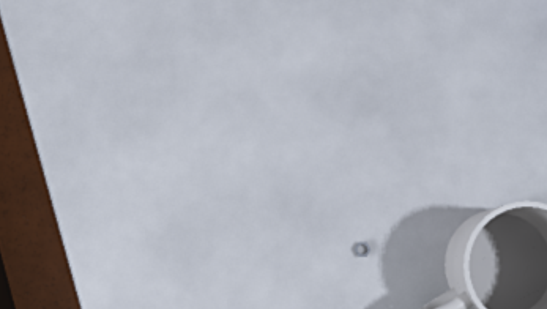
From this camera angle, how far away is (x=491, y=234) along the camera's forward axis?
58.4 cm

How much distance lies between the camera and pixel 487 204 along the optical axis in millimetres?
590

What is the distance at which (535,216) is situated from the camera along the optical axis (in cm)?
54.7

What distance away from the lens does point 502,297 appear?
0.58m

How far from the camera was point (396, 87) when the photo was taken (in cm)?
60.4
